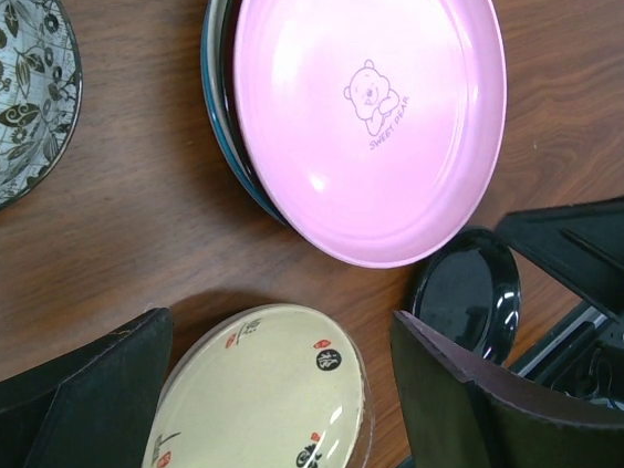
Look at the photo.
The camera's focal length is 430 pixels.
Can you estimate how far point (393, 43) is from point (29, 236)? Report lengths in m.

0.228 m

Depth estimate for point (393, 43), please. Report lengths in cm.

26.6 cm

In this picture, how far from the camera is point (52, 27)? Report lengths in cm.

16.0 cm

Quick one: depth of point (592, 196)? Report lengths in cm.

52.4 cm

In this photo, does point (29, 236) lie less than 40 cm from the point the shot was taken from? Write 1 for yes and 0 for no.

1

